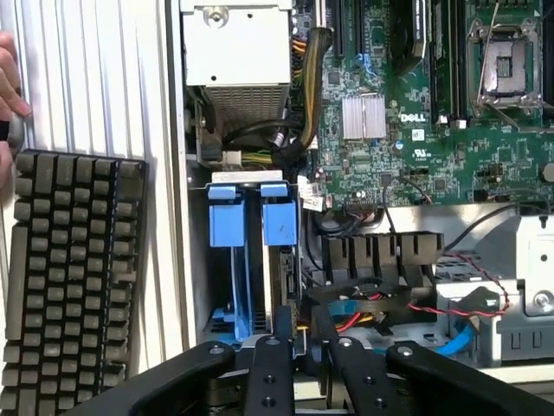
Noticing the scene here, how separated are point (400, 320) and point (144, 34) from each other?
1.262 feet

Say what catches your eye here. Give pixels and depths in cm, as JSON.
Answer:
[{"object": "keyboard", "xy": [74, 269], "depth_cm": 33.6}, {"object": "disk", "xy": [279, 224], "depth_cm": 21.8}]

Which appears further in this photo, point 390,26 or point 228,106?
point 390,26

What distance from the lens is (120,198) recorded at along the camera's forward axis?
0.343m

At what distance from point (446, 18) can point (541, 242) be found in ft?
0.767

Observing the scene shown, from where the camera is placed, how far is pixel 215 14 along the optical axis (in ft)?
0.660

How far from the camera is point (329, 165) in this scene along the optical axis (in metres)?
0.357

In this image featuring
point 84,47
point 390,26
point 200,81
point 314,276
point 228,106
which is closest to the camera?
point 200,81

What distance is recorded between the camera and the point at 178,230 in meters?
0.201

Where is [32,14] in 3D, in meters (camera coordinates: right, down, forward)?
(-0.260, -0.210, 0.359)

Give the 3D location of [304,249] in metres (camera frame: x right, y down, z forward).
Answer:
(0.029, 0.040, 0.363)

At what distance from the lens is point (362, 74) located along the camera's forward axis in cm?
35.3

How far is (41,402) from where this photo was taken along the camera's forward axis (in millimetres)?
343

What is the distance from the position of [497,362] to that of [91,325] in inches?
13.85

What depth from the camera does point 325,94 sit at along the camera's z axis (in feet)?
1.154

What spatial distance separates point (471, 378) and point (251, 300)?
192 millimetres

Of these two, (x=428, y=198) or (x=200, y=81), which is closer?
(x=200, y=81)

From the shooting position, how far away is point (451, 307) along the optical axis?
0.917ft
